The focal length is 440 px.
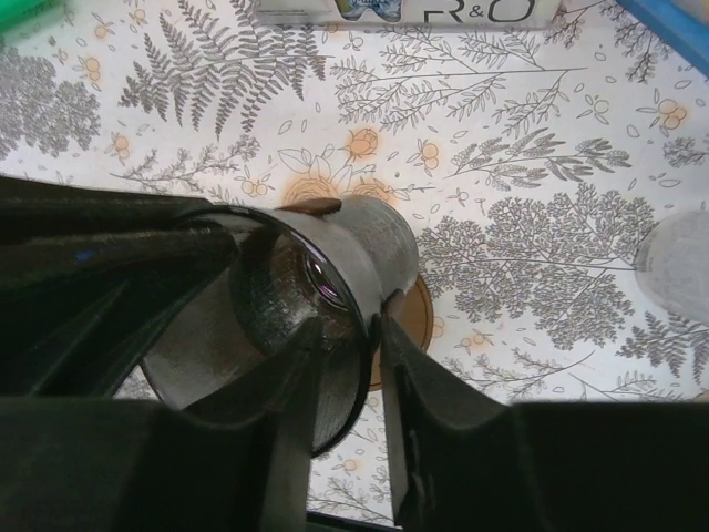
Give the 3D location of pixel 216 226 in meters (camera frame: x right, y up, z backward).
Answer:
(-0.045, 0.014, -0.140)

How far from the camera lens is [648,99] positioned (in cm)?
25.8

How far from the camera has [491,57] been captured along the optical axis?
270mm

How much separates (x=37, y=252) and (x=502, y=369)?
274 millimetres

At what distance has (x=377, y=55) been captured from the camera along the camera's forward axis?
0.282 meters

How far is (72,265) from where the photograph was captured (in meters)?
0.097

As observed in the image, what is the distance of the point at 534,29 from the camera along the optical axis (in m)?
0.261

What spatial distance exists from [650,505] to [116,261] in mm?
111

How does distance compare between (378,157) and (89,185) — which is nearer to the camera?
(378,157)

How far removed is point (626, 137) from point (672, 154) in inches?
1.13

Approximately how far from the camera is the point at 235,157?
30.9 centimetres

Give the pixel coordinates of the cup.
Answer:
(381, 238)

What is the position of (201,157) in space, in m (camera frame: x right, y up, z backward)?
(-0.111, 0.081, -0.313)

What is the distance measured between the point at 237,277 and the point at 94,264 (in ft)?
0.269

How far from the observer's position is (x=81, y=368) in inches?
4.56

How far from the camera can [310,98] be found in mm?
293

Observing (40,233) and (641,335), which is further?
(641,335)

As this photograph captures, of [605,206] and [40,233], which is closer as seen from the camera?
[40,233]
